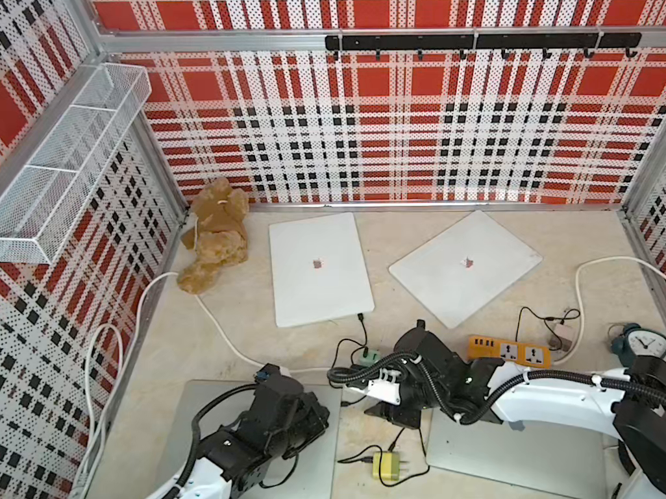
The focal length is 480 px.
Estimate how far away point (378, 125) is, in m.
1.105
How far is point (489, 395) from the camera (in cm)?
60.4
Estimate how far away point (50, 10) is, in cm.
80.8
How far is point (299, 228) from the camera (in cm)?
118.7
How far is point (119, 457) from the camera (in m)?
0.847
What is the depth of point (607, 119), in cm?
108.6
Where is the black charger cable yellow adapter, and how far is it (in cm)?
(386, 466), 80.9 cm
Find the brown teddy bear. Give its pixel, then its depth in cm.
(218, 237), 97.1 cm
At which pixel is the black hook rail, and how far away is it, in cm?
(504, 43), 90.6 cm
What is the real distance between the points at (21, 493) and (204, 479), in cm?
40.0
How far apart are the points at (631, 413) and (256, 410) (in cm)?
46.7
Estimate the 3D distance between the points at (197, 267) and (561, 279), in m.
0.814
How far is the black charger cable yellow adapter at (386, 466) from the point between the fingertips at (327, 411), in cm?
14.2
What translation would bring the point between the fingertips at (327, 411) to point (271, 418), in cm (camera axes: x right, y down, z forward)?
-5.1, -6.2, -21.2
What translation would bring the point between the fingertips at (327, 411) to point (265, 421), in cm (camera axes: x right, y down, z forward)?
-5.8, -5.8, -21.3
